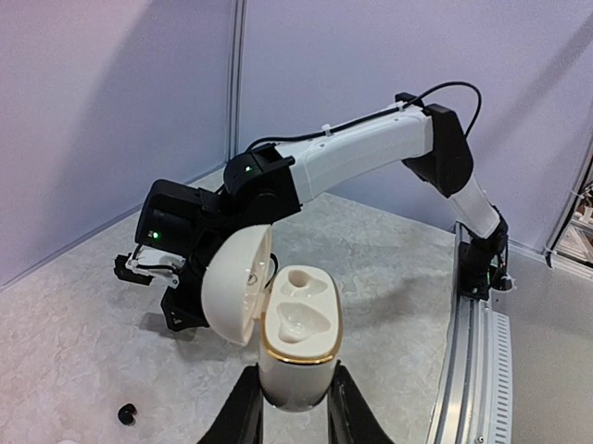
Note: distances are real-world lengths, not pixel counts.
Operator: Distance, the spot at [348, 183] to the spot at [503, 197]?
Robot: Approximately 44.1 cm.
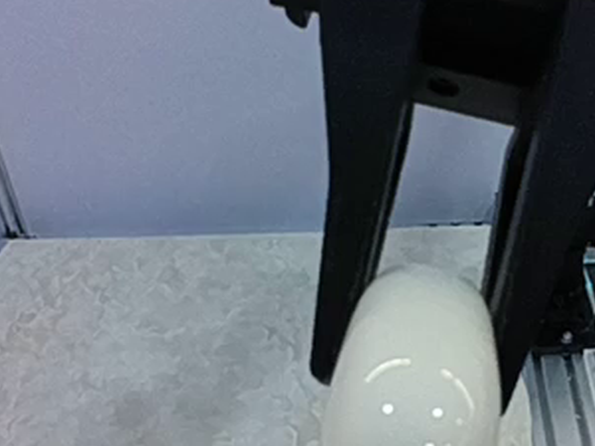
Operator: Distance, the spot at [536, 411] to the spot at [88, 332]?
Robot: Approximately 48.6 cm.
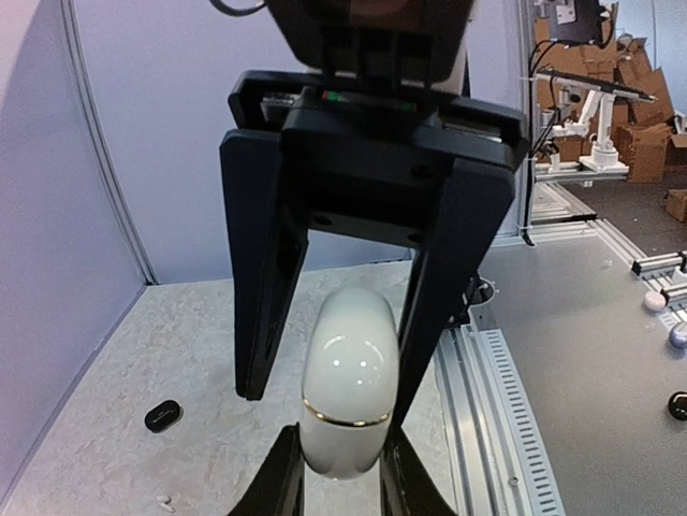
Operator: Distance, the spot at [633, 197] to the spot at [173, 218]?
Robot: Approximately 357.4 cm.
